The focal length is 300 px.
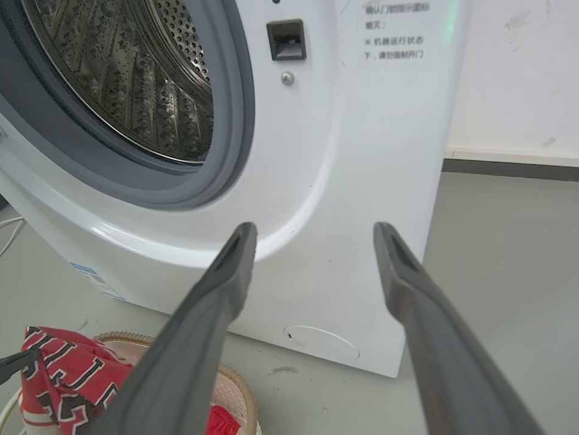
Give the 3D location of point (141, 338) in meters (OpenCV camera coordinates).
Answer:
(-0.205, 0.167, 0.422)

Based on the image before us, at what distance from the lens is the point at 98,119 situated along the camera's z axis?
0.425 metres

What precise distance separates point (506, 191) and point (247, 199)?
0.718 meters

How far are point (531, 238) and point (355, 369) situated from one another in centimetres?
47.2

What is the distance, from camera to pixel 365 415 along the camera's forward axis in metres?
0.431

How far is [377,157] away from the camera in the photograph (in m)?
0.189

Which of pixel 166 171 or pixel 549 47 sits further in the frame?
pixel 549 47

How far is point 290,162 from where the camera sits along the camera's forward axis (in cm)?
24.3

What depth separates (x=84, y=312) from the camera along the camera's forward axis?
0.671m

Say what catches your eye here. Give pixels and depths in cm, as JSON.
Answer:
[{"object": "drum", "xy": [125, 84], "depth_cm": 58.3}]

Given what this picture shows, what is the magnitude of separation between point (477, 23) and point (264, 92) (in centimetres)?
59.9

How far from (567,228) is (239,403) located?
28.93 inches

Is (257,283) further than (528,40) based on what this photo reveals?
No

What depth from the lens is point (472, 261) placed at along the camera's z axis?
587 mm

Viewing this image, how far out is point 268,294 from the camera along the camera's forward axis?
0.379 m

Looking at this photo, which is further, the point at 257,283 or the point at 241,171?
the point at 257,283

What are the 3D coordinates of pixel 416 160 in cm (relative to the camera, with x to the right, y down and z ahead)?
(8.0, -3.6, 18.1)

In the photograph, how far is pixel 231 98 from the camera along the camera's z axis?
0.724ft
